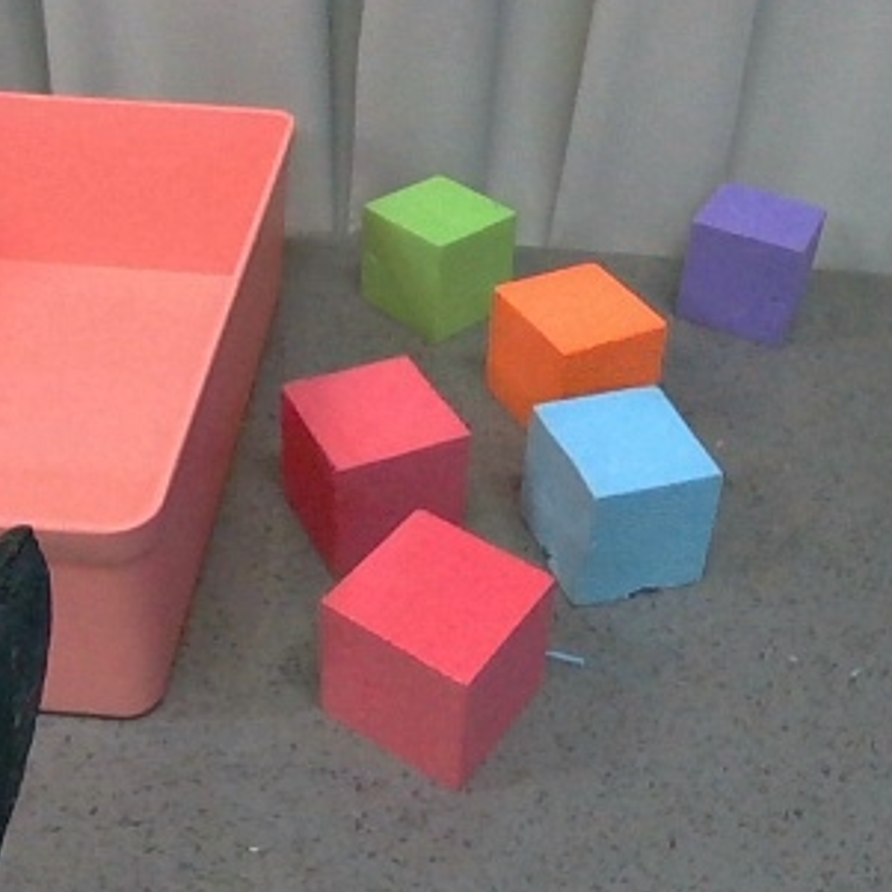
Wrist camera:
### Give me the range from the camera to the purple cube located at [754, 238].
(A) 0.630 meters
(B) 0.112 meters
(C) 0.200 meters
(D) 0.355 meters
(A)

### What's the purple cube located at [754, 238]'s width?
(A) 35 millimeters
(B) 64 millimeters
(B)

